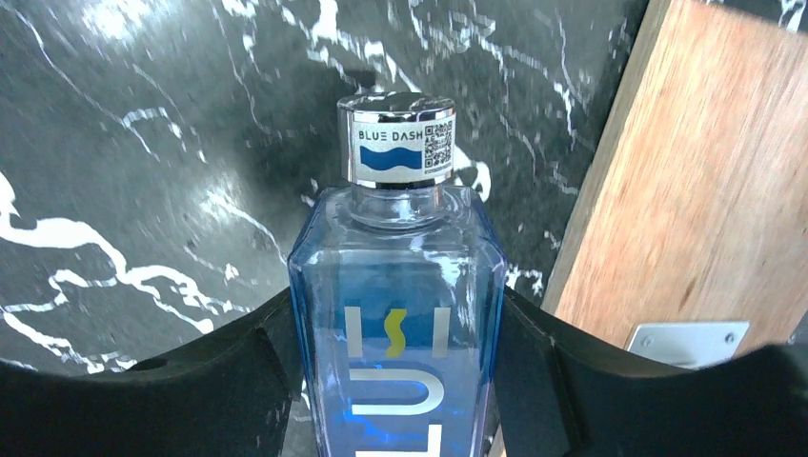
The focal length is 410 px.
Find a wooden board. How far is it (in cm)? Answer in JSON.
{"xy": [685, 245], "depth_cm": 24.1}
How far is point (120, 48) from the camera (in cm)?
14.6
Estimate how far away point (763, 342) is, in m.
0.302
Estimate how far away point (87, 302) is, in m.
0.179
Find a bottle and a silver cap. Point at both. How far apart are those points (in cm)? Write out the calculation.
Bottle: at (396, 259), depth ≈ 10.4 cm
Silver cap: at (396, 124), depth ≈ 10.6 cm
Difference across the image ≈ 3.4 cm
Depth difference = 10.6 - 10.4 = 0.2 cm
Distance = √(difference across the image² + depth difference²) = √(3.4² + 0.2²) = 3.4 cm
